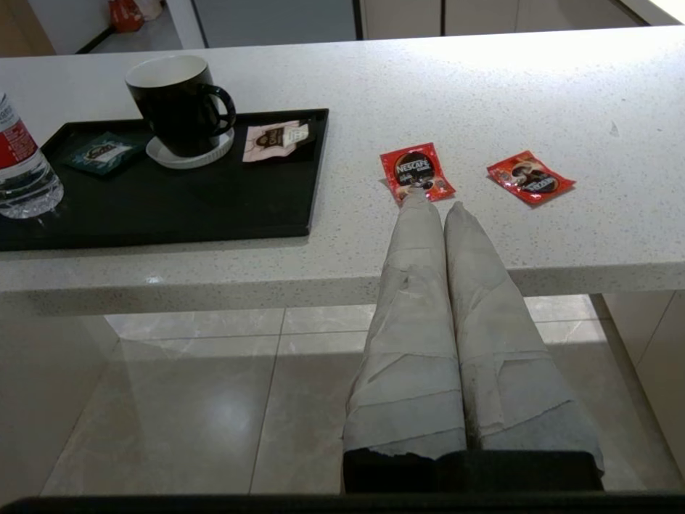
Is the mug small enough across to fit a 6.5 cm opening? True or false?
False.

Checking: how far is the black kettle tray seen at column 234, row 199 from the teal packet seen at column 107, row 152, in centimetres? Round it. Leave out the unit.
20

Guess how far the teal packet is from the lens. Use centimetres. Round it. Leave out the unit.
57

